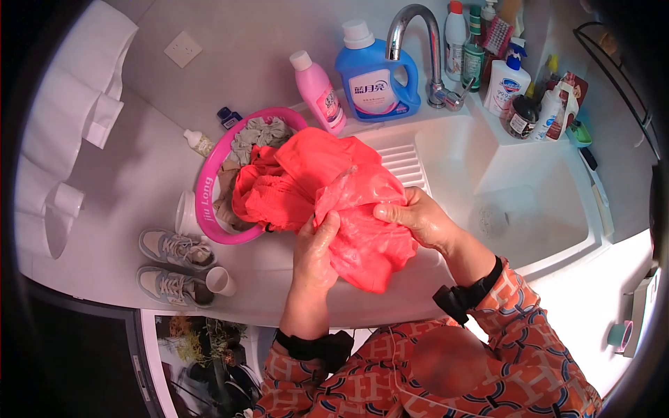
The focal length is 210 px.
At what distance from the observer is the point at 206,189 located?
508 mm

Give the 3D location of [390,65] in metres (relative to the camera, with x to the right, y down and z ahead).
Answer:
(0.103, -0.298, 0.345)

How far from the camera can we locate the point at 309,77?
37.6 centimetres

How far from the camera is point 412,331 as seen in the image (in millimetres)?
296

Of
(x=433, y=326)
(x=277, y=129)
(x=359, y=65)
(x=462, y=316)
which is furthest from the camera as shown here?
(x=277, y=129)

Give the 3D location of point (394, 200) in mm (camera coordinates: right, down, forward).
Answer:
(69, -17, 261)

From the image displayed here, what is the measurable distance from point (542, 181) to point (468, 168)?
0.863 ft

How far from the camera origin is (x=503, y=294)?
8.22 inches

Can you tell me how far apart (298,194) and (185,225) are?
35.5 cm

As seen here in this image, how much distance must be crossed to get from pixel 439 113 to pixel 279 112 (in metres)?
0.422

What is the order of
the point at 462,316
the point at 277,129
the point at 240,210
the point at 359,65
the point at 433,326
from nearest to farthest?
the point at 462,316 → the point at 433,326 → the point at 359,65 → the point at 240,210 → the point at 277,129

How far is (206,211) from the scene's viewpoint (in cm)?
47.5

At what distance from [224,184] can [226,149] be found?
4.10 inches

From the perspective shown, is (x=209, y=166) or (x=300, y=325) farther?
(x=209, y=166)

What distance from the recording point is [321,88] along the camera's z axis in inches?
15.93

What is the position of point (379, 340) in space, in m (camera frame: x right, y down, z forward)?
(0.067, 0.213, 0.312)

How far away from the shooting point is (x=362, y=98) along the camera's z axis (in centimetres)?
43.5

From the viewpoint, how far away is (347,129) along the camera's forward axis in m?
0.523

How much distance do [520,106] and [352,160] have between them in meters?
0.404

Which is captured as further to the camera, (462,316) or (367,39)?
(367,39)

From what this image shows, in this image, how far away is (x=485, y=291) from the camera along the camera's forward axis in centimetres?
22.7

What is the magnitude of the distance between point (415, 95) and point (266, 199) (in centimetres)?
41.0

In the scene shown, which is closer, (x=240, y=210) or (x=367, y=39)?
(x=367, y=39)
